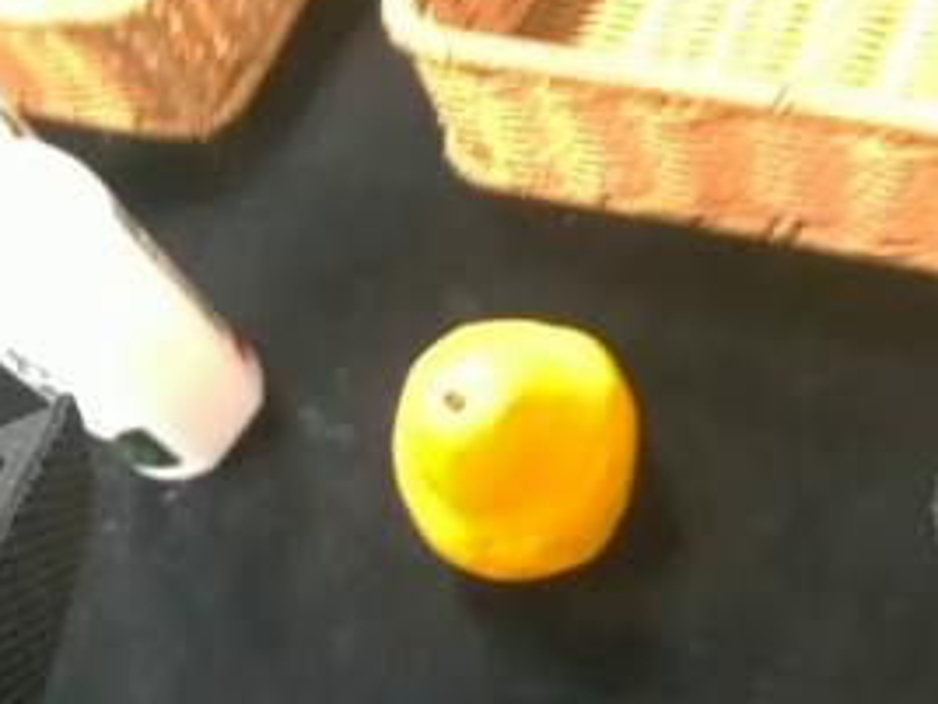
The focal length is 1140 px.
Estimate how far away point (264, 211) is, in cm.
42.8
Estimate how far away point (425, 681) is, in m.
0.334
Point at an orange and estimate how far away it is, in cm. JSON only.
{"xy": [519, 422], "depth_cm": 27.6}
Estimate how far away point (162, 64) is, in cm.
42.2
